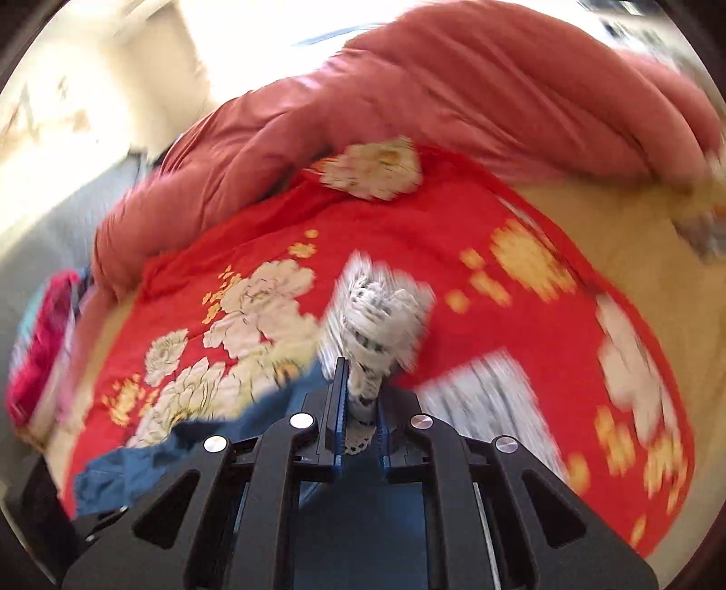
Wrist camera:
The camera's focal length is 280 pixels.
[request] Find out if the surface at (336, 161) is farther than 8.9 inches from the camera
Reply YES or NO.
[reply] YES
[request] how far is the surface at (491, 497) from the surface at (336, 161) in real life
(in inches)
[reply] approximately 17.8 inches
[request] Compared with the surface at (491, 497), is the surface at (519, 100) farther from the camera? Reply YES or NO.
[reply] YES
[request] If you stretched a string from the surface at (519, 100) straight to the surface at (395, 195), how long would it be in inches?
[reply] approximately 9.1 inches
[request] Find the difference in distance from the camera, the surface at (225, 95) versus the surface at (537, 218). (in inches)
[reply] approximately 62.7 inches
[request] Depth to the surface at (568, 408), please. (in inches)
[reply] approximately 5.0 inches
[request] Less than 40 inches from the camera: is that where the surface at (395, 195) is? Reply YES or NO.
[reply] YES
